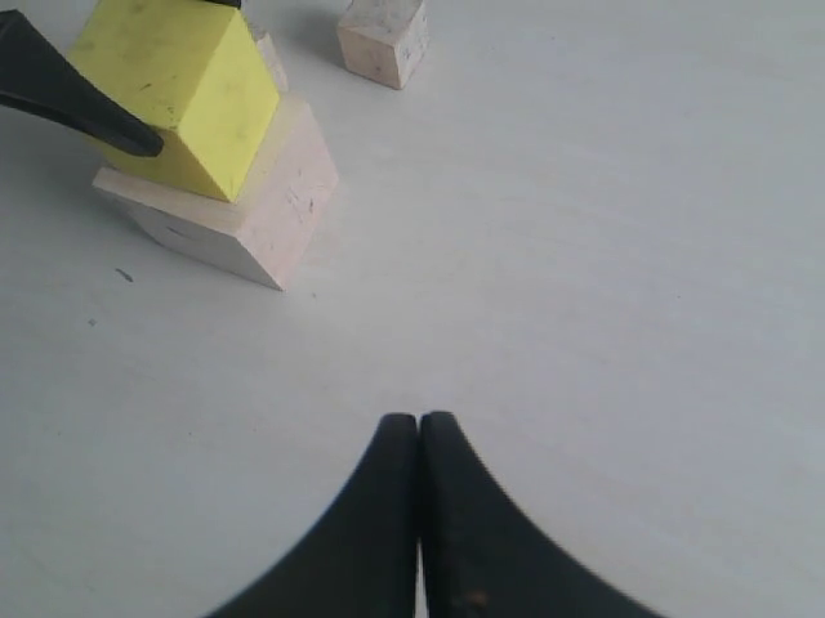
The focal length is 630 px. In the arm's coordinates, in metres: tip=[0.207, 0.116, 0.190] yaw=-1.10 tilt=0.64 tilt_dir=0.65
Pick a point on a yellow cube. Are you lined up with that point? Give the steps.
Yellow cube: at (178, 63)
Spot straight below the gripper: (457, 466)
Gap right in the picture ≈ -0.104 m
Gap up in the picture ≈ 0.149 m
Picture right, in the arm's axes = (cos(yaw), sin(yaw)) = (cos(-1.10), sin(-1.10)) = (0.454, -0.891)
Picture up, in the arm's axes = (-sin(yaw), cos(yaw)) = (0.891, 0.454)
Move = gap right * picture right + gap up * picture up = -0.104 * (0.454, -0.891) + 0.149 * (0.891, 0.454) = (0.086, 0.160) m
Target = tip + move = (0.207, 0.116) + (0.086, 0.160) = (0.293, 0.276) m
Distance to move = sqrt(0.086^2 + 0.160^2) = 0.182 m
Lined up (within 0.02 m)? 0.182 >= 0.02, so no
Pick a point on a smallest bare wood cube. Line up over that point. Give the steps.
Smallest bare wood cube: at (382, 32)
Spot straight below the gripper: (457, 466)
Gap right in the picture ≈ -0.043 m
Gap up in the picture ≈ 0.243 m
Picture right, in the arm's axes = (cos(yaw), sin(yaw)) = (cos(-1.10), sin(-1.10)) = (0.454, -0.891)
Picture up, in the arm's axes = (-sin(yaw), cos(yaw)) = (0.891, 0.454)
Move = gap right * picture right + gap up * picture up = -0.043 * (0.454, -0.891) + 0.243 * (0.891, 0.454) = (0.197, 0.149) m
Target = tip + move = (0.207, 0.116) + (0.197, 0.149) = (0.404, 0.265) m
Distance to move = sqrt(0.197^2 + 0.149^2) = 0.247 m
Lined up before the move (within 0.02 m)? 0.247 >= 0.02, so no
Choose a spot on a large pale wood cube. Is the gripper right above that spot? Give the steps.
Large pale wood cube: at (253, 237)
Spot straight below the gripper: (457, 466)
Gap right in the picture ≈ -0.096 m
Gap up in the picture ≈ 0.105 m
Picture right, in the arm's axes = (cos(yaw), sin(yaw)) = (cos(-1.10), sin(-1.10)) = (0.454, -0.891)
Picture up, in the arm's axes = (-sin(yaw), cos(yaw)) = (0.891, 0.454)
Move = gap right * picture right + gap up * picture up = -0.096 * (0.454, -0.891) + 0.105 * (0.891, 0.454) = (0.050, 0.133) m
Target = tip + move = (0.207, 0.116) + (0.050, 0.133) = (0.257, 0.249) m
Distance to move = sqrt(0.050^2 + 0.133^2) = 0.142 m
Lined up (within 0.02 m)? 0.142 >= 0.02, so no
